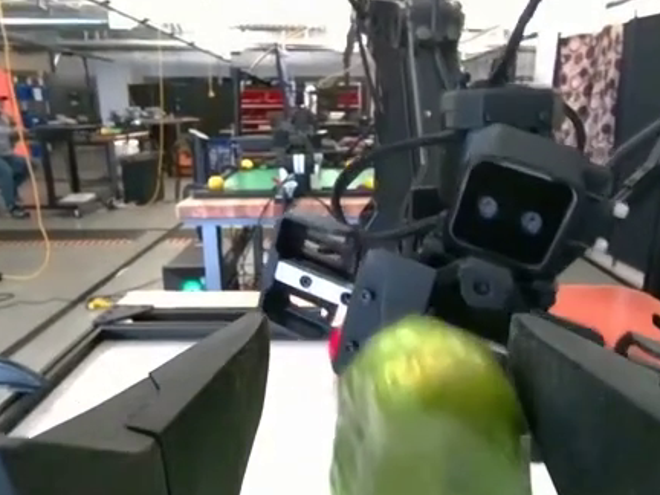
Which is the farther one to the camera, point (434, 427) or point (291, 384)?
point (291, 384)

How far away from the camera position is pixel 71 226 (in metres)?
4.615

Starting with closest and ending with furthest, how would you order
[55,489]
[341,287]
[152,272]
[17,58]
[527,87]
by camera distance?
[55,489], [341,287], [527,87], [152,272], [17,58]

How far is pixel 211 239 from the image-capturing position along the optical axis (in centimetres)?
171.0

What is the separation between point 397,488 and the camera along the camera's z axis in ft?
0.294

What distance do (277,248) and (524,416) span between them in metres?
0.146

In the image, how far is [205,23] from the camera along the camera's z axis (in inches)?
177.00

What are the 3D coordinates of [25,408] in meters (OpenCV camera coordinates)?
(-0.292, 0.155, 0.481)

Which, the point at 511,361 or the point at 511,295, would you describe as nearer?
the point at 511,361

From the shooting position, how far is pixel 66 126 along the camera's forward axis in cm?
458.8

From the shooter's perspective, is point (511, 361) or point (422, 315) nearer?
point (511, 361)

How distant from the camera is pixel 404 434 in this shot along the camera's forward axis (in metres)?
0.089

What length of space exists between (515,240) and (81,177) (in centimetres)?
542.5

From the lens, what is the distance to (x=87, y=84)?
182.15 inches

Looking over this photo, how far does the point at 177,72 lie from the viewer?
182.34 inches

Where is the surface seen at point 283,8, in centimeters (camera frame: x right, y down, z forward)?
(-41.4, -214.4, 446.6)

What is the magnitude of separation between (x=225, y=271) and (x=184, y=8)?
3.557 m

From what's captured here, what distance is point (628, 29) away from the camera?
3055 millimetres

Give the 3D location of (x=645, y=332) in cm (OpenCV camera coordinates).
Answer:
(34.7, 9.3, 52.5)

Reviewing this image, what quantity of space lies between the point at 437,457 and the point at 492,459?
0.035ft

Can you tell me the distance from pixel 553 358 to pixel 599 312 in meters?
0.551

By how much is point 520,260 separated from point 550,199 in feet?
0.090

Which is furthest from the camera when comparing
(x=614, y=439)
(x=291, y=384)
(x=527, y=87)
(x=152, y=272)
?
(x=152, y=272)
